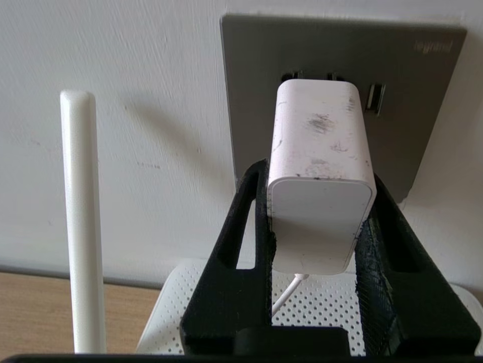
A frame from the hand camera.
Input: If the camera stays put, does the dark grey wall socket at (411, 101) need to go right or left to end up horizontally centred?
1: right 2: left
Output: 2
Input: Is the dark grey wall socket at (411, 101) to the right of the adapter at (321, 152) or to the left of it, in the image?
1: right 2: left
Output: 1
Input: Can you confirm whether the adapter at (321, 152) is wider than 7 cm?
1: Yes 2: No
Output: 2
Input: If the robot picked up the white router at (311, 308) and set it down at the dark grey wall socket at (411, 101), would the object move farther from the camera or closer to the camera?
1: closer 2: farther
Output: 1
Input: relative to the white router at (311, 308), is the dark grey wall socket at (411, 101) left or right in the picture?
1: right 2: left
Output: 1
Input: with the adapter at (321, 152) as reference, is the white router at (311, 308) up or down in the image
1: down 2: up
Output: 1
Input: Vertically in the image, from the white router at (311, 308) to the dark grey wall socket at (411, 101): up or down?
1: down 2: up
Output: 2
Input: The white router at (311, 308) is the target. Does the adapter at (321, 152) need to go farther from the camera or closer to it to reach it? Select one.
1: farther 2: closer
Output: 1
